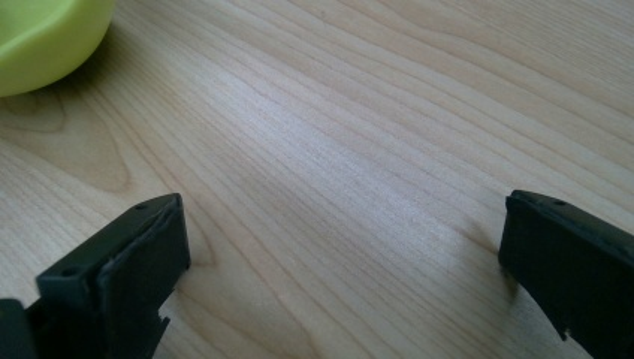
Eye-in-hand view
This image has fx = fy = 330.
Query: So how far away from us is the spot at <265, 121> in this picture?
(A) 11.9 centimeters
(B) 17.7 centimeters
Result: A
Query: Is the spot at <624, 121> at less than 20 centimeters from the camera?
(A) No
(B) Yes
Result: B
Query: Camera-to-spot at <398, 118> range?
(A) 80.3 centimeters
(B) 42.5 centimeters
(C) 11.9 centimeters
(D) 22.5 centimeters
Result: C
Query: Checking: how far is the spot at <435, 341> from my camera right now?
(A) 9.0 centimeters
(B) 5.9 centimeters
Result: A
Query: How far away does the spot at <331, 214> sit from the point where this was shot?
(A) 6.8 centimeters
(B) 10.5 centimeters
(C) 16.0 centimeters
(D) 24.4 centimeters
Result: B
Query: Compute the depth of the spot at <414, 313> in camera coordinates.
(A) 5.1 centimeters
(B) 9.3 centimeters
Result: B
